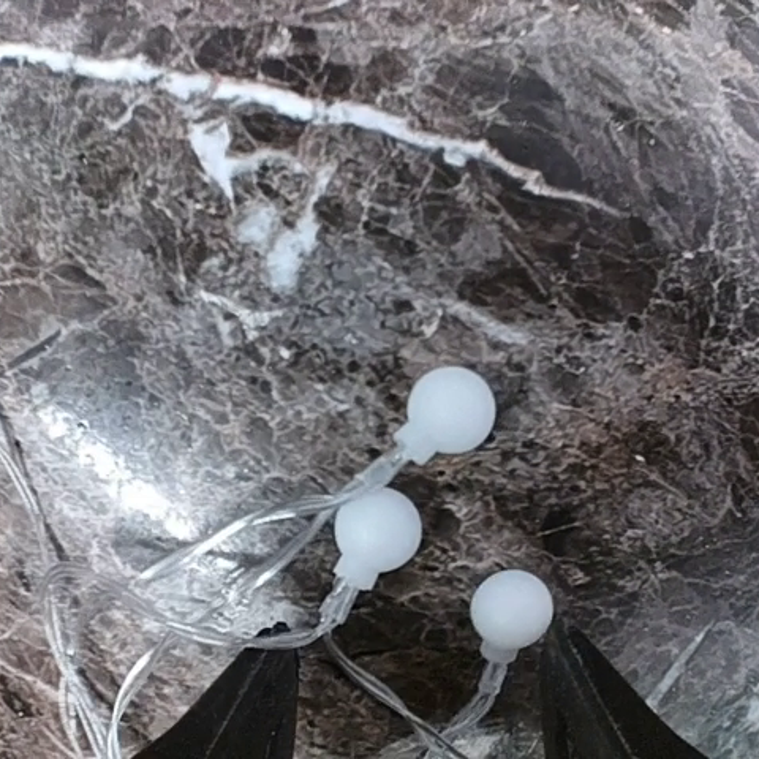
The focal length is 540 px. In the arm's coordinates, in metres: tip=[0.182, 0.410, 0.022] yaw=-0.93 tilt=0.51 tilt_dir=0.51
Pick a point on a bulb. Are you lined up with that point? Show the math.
Bulb: at (511, 607)
Going straight down, the gripper lands at: (416, 638)
Gap right in the image ≈ 0.019 m
Gap up in the image ≈ 0.006 m
Image right, in the arm's axes = (cos(yaw), sin(yaw)) = (cos(-0.93), sin(-0.93)) = (0.598, -0.802)
Image up, in the arm's axes = (-sin(yaw), cos(yaw)) = (0.802, 0.598)
Move = gap right × image right + gap up × image up = 0.019 × (0.598, -0.802) + 0.006 × (0.802, 0.598) = (0.016, -0.012) m
New position = tip + move = (0.182, 0.410) + (0.016, -0.012) = (0.198, 0.398) m
Distance to move = √(0.016² + (-0.012)²) = 0.02000 m
Lined up (within 0.02 m)? 0.02000 ≥ 0.02, so no
